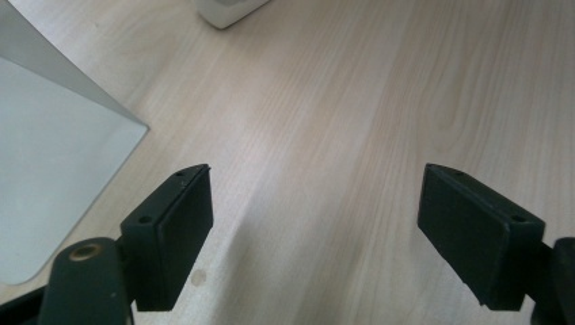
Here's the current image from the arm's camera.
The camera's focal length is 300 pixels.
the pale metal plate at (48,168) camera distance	14.0 centimeters
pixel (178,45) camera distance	16.9 centimeters
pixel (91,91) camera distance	14.9 centimeters
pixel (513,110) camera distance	15.4 centimeters
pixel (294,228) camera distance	13.0 centimeters
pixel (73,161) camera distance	14.1 centimeters
